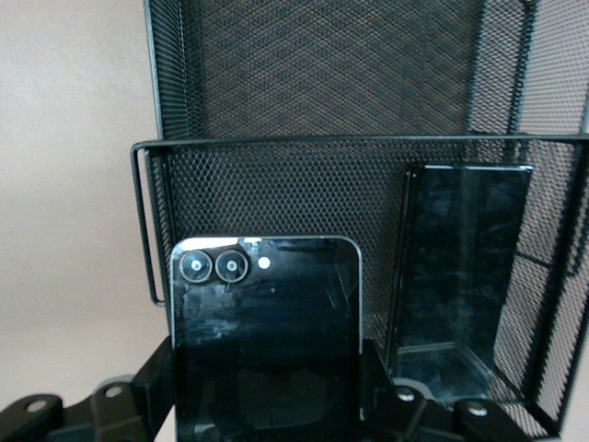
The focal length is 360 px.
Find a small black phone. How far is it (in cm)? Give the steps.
Pixel: (267, 312)
Edges: (172, 339), (361, 337)
Apparent size = sqrt((361 - 172)^2 + (339 - 337)^2) = 189 px
Real size: about 7.4 cm
Distance = focal length * real size / apparent size = 360 * 7.4 / 189 = 14.1 cm
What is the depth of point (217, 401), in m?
0.140
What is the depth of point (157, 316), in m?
0.345
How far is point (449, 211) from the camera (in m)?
0.198
